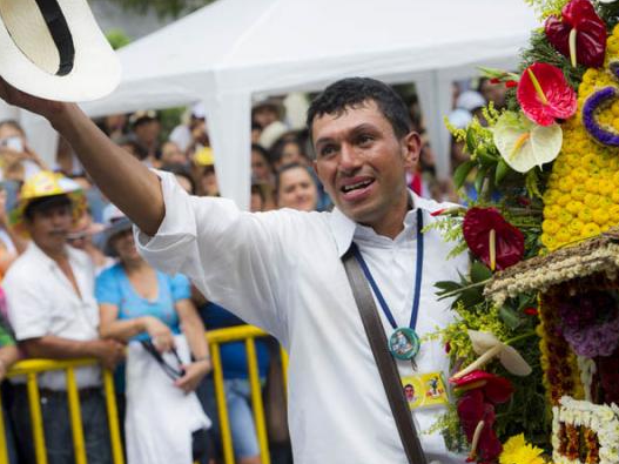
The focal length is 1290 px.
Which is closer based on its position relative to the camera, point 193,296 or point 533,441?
point 533,441

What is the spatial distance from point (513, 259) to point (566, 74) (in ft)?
2.03

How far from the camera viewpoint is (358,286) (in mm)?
3972

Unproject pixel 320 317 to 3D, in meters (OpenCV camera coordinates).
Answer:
(0.03, 0.26, 3.97)

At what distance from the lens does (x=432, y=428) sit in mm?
3873

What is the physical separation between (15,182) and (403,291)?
5.46 meters

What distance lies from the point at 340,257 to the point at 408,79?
25.5 feet

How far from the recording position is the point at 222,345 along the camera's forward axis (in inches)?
268

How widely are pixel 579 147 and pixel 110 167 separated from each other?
1436 millimetres

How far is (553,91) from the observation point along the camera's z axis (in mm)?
3913

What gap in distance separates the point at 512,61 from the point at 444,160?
2451mm

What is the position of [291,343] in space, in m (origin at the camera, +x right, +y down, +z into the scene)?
(-0.06, 0.35, 4.04)

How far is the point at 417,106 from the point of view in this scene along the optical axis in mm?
12730

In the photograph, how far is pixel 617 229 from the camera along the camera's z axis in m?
3.43

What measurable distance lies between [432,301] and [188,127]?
302 inches

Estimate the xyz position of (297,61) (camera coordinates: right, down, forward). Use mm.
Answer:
(-76, -1097, 8292)

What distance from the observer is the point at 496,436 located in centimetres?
391

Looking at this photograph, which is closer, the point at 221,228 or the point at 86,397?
the point at 221,228

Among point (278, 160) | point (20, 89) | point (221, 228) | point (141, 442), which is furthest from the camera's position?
point (278, 160)

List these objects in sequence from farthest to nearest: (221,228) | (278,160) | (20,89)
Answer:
1. (278,160)
2. (221,228)
3. (20,89)

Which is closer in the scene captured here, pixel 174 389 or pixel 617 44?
pixel 617 44

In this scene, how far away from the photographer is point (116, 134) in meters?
11.1

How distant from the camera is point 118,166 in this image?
3.42m
